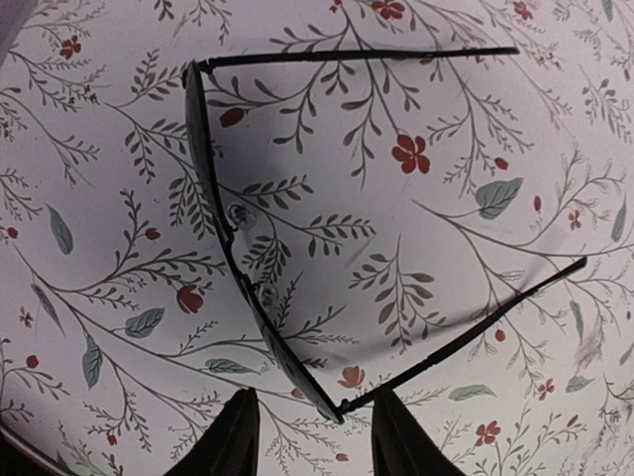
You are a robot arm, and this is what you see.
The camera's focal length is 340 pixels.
From this vantage point, how far off is the point at x=184, y=170?
A) 73 mm
B) 135 mm

B

At what distance from the camera does the point at x=211, y=230 appear?
A) 79 mm
B) 137 mm
C) 46 mm
D) 27 mm

B

How far does the point at x=120, y=440 lie from the point of view of this shot?
A) 283 mm
B) 138 mm
C) 1195 mm
D) 581 mm

B

Please report the distance between the lens and the point at x=267, y=254.
A) 140 mm
B) 274 mm

A

Tell me the distance from the camera to the point at x=314, y=418.
A) 656 mm
B) 309 mm
C) 1393 mm
D) 146 mm

D

Taking depth into account, what's the distance between the point at x=184, y=170 and the point at x=211, y=230?
A) 28 mm
B) 14 mm
C) 58 mm

A

i need the depth for the point at x=450, y=429
A) 153 mm
B) 260 mm

A

